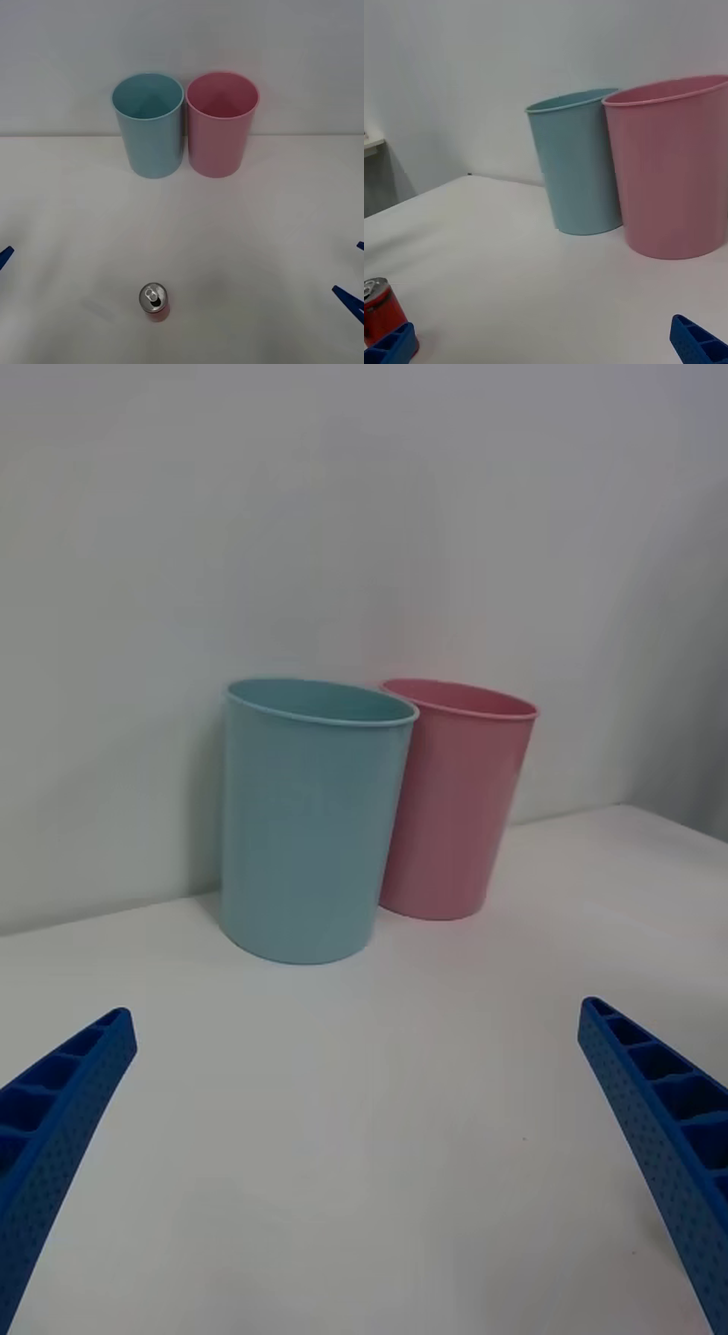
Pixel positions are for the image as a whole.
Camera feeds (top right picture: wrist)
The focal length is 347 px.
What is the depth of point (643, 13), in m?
0.525
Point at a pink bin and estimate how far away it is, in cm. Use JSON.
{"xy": [673, 166], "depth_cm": 42.8}
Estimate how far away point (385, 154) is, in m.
1.769
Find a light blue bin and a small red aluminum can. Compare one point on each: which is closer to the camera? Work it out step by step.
Light blue bin: pixel (575, 162), depth ~ 54.7 cm
Small red aluminum can: pixel (374, 313), depth ~ 37.6 cm
Comparison: 37.6 < 54.7
Closer: small red aluminum can
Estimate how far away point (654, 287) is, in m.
0.442
